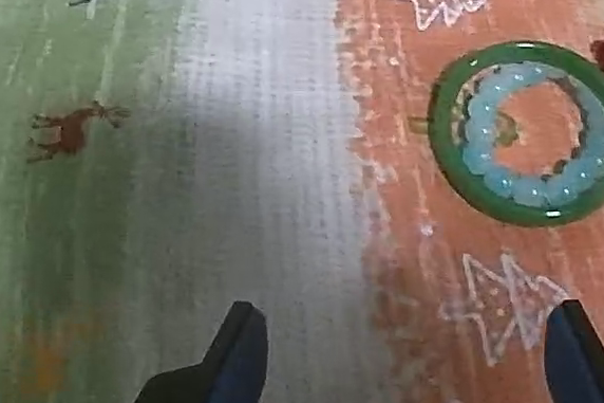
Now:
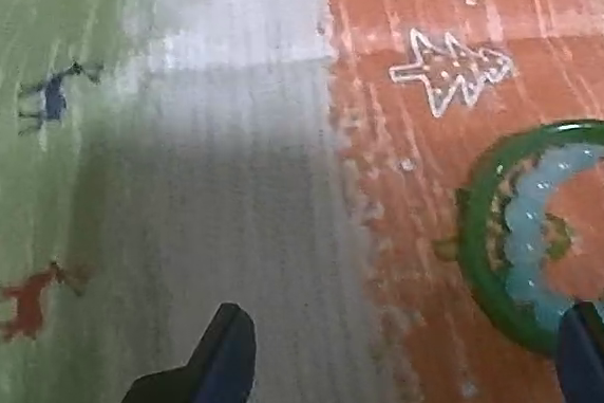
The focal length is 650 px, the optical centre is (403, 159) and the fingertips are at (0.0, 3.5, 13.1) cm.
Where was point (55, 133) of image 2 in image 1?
[103, 6]
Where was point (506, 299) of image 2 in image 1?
[462, 167]
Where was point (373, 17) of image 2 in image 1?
out of view
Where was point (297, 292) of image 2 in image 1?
[297, 142]
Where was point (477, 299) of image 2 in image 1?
[440, 164]
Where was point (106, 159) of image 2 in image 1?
[147, 29]
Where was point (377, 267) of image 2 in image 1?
[362, 130]
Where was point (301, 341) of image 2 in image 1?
[297, 177]
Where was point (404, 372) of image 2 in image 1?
[377, 210]
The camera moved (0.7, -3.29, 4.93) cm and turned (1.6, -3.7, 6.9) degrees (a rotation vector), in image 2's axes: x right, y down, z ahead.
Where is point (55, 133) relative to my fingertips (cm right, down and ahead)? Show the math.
Same point in image 1: (103, 6)
Lens distortion: significant, but it mostly cancels in the depth
With the camera's turn undone = (103, 6) rotated by (-1.6, 3.7, -6.9) degrees = (139, 62)
Parallax in x = 139 - 55 = 84 px
Pixels from centre = 139 - 403 = -264 px
Depth = (focal length * move right - pixels from centre * move ahead) / parallax = (650 * 0.7 - (-264) * 4.93) / 84 = (455 - (-1301.52)) / 84 = 1756.52 / 84 = 20.9 cm
Right of the camera ~ -12.4 cm
Down from the camera ~ -0.9 cm
Offset = (right, down, depth) - fingertips = (-12.4, -0.9, 20.9) - (0.0, 3.5, 13.1) = (-12.4, -4.4, 7.8) cm
Between the fingers? no
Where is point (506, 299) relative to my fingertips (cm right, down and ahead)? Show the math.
Same point in image 1: (462, 167)
Lens distortion: small
With the camera's turn undone = (462, 167) rotated by (-1.6, 3.7, -6.9) degrees = (506, 176)
Parallax in y = 176 - 299 = -123 px
Pixels from centre = 176 - 159 = 17 px
Depth = (focal length * move down - pixels from centre * move ahead) / parallax = (650 * (-3.29) - 17 * 4.93) / (-123) = (-2138.5 - 83.81) / (-123) = -2222.31 / (-123) = 18.1 cm
Right of the camera = (x - centre x) * depth / focal length = (506 - 403) * 18.1 / 650 = 2.9 cm
Down from the camera = (y - centre y) * depth / focal length = (299 - 159) * 18.1 / 650 = 3.9 cm
Offset = (right, down, depth) - fingertips = (2.9, 3.9, 18.1) - (0.0, 3.5, 13.1) = (2.9, 0.4, 5.0) cm
Between the fingers? no
